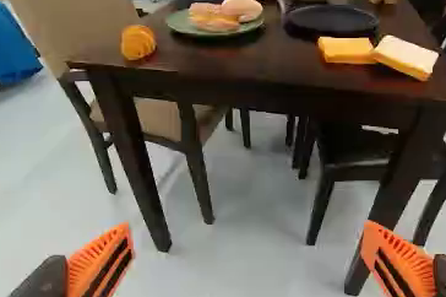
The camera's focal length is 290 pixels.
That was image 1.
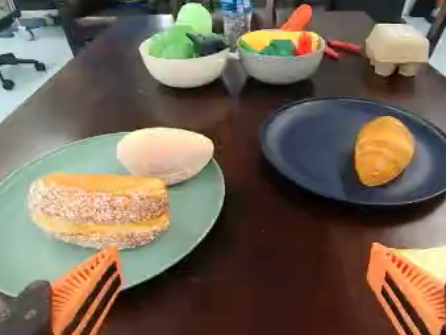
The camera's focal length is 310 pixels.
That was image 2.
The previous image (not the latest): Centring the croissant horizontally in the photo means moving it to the right.
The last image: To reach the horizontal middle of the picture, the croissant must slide left.
